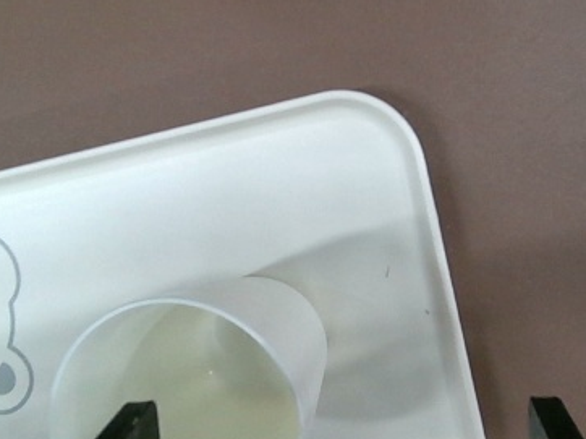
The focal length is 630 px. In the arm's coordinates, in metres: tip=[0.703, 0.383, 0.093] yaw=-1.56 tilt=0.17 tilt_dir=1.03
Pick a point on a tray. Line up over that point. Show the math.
Tray: at (303, 193)
Spot straight below the gripper: (387, 322)
Gap right in the picture ≈ -0.033 m
Gap up in the picture ≈ 0.052 m
Picture right, in the arm's axes = (cos(yaw), sin(yaw)) = (cos(-1.56), sin(-1.56)) = (0.011, -1.000)
Picture up, in the arm's axes = (-sin(yaw), cos(yaw)) = (1.000, 0.011)
Move = gap right × picture right + gap up × picture up = -0.033 × (0.011, -1.000) + 0.052 × (1.000, 0.011) = (0.052, 0.034) m
New position = tip + move = (0.703, 0.383) + (0.052, 0.034) = (0.755, 0.417) m
Length of the move = √(0.052² + 0.034²) = 0.062 m
Lined up to begin with (within 0.02 m)? 0.062 ≥ 0.02, so no
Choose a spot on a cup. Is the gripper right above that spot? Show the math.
Cup: at (227, 355)
Spot straight below the gripper: (387, 322)
Gap right in the picture ≈ -0.067 m
Gap up in the picture ≈ -0.015 m
Picture right, in the arm's axes = (cos(yaw), sin(yaw)) = (cos(-1.56), sin(-1.56)) = (0.011, -1.000)
Picture up, in the arm's axes = (-sin(yaw), cos(yaw)) = (1.000, 0.011)
Move = gap right × picture right + gap up × picture up = -0.067 × (0.011, -1.000) + (-0.015) × (1.000, 0.011) = (-0.016, 0.067) m
New position = tip + move = (0.703, 0.383) + (-0.016, 0.067) = (0.687, 0.450) m
Length of the move = √((-0.016)² + 0.067²) = 0.069 m
Lined up (within 0.02 m)? 0.069 ≥ 0.02, so no
